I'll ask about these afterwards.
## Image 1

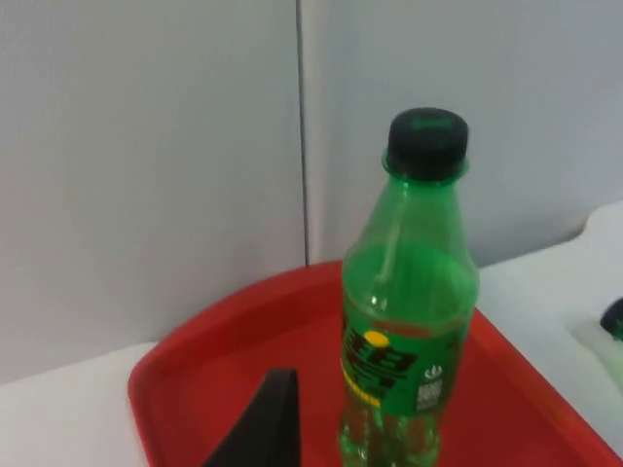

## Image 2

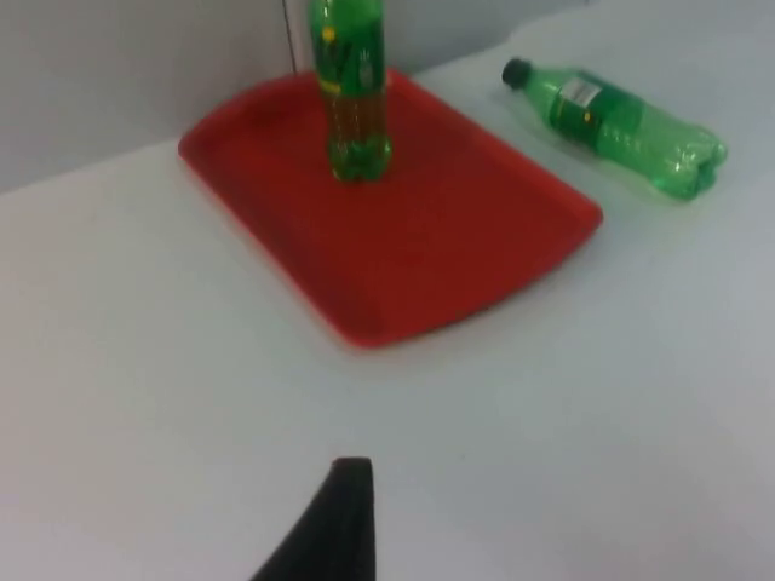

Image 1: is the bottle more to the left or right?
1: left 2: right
2: right
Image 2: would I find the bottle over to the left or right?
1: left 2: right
2: right
